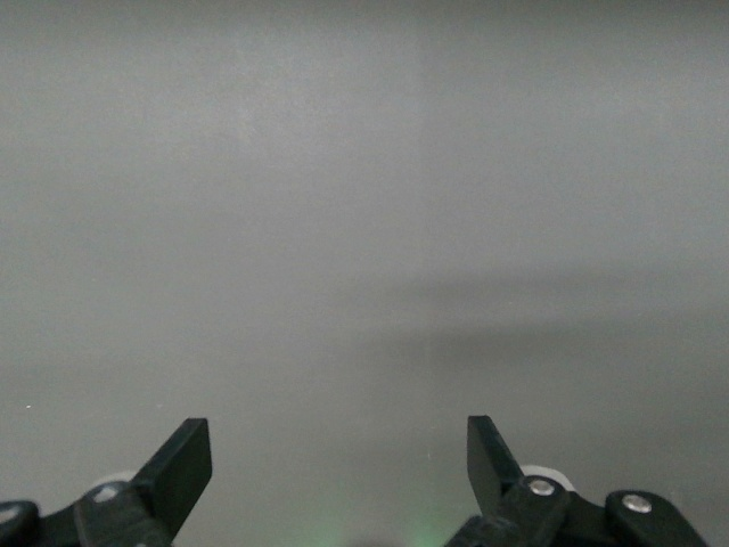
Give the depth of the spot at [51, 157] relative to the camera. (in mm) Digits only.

540

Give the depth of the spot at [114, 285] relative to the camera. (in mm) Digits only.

575

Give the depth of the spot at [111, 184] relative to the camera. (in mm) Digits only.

547

